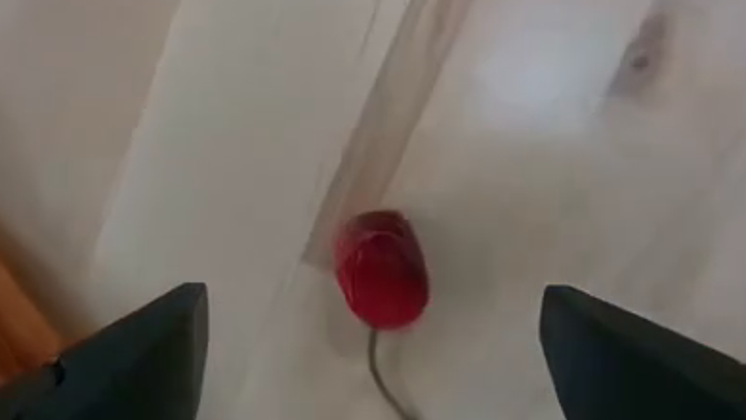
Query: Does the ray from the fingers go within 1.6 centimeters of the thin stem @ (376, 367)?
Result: no
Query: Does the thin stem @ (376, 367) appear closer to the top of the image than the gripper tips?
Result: no
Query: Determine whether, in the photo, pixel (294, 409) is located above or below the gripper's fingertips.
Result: below
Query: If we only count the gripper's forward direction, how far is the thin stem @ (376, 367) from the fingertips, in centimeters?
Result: 2.6 centimeters
